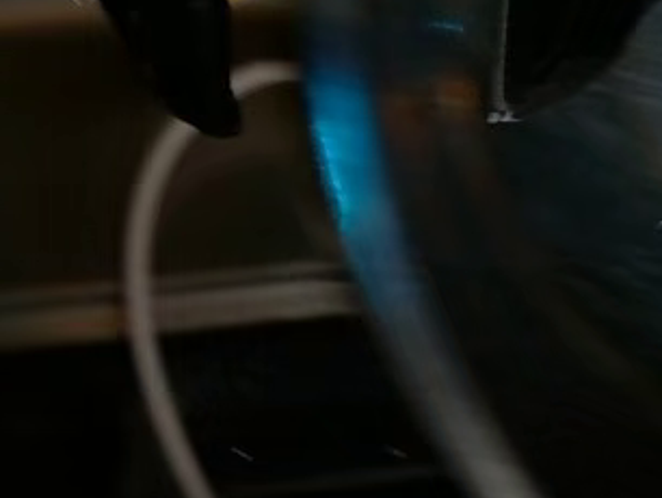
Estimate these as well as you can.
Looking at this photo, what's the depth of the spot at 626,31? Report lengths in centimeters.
approximately 8.8cm
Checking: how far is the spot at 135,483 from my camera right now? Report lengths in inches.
approximately 16.2in
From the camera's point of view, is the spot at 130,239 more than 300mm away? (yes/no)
yes
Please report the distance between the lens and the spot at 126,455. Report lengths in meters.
approximately 0.439m
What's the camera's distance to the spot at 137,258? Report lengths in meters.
approximately 0.443m
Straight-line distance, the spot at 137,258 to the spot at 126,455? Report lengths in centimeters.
approximately 10.2cm
